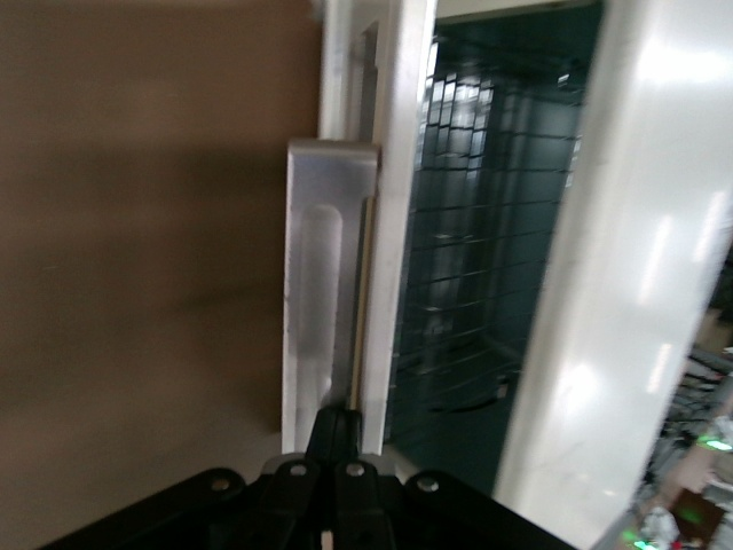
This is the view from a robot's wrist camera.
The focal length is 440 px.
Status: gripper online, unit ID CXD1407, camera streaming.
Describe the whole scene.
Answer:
A black gripper reaches up from the bottom toward a silver handle beside a brown panel. To the right, a white frame surrounds a dark, greenish opening with a wire grid visible in it. A glossy white surface and some blurry clutter with green lights are at the far right.
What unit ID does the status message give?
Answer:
CXD1407
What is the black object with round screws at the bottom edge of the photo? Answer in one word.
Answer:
Gripper
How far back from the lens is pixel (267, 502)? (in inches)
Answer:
3.6 inches
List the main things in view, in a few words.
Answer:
Brown panel, silver handle, white frame, wire grid, black gripper, clutter
